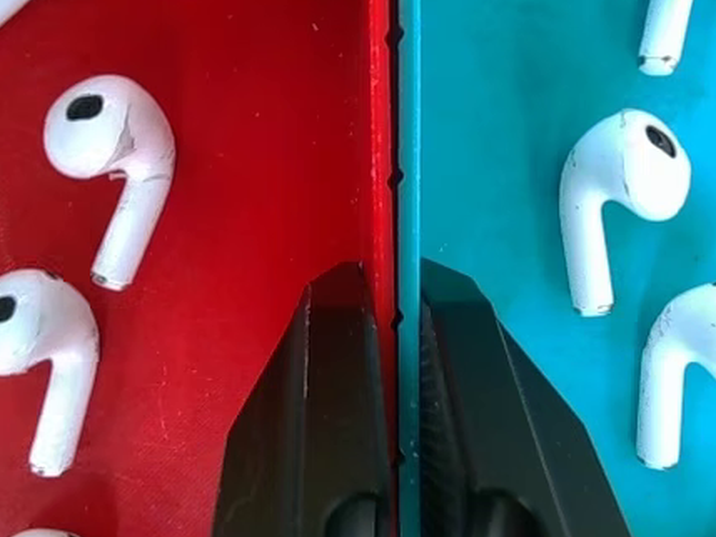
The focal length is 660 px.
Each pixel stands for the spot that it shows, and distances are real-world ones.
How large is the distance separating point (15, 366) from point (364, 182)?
0.225ft

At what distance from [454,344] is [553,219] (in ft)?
0.222

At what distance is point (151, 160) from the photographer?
0.116 metres

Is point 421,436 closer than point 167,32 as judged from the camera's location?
Yes

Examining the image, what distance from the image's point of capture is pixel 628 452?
132mm

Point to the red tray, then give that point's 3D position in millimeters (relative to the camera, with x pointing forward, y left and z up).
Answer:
(241, 162), at (125, 22, 20)

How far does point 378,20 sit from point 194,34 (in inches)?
2.15

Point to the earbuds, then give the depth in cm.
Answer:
(110, 167), 11.4 cm

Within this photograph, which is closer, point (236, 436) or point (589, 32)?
point (236, 436)

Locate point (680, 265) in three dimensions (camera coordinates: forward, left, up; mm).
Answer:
(133, -65, 0)

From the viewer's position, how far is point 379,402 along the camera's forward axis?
0.066m

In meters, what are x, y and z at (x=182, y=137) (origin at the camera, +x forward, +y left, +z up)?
(0.125, 0.034, 0.025)

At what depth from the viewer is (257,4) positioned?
123 mm

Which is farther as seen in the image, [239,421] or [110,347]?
[110,347]

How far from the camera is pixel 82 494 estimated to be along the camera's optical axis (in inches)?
5.08

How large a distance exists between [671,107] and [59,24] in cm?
12.3

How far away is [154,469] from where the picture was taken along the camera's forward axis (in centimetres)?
13.0

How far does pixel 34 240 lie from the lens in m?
0.125

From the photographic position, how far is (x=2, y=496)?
12.8 centimetres
